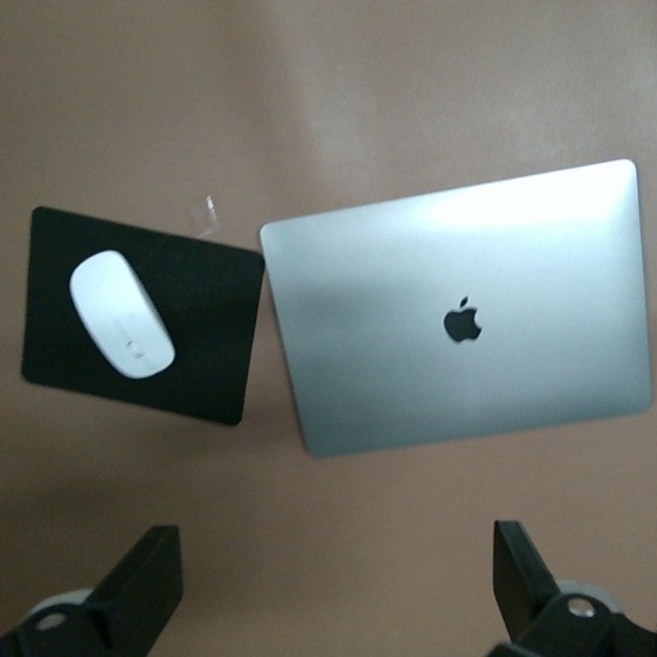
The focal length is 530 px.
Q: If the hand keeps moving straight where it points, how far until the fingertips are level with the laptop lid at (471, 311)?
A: 28.3 centimeters
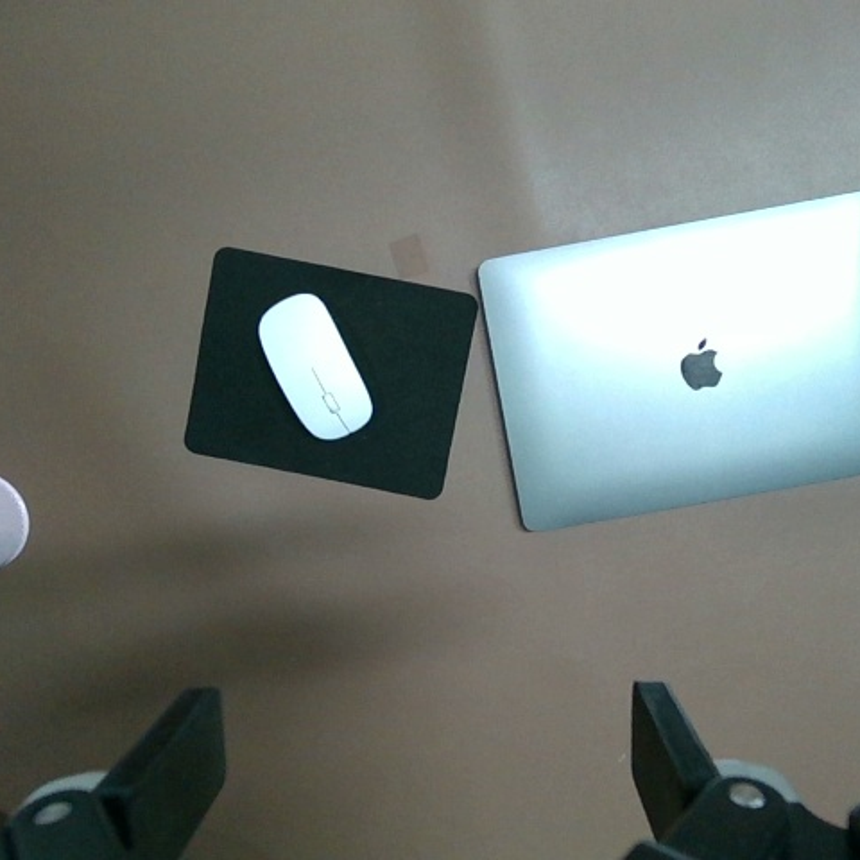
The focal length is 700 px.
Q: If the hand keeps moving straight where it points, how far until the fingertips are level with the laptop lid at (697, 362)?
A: 36.8 centimeters
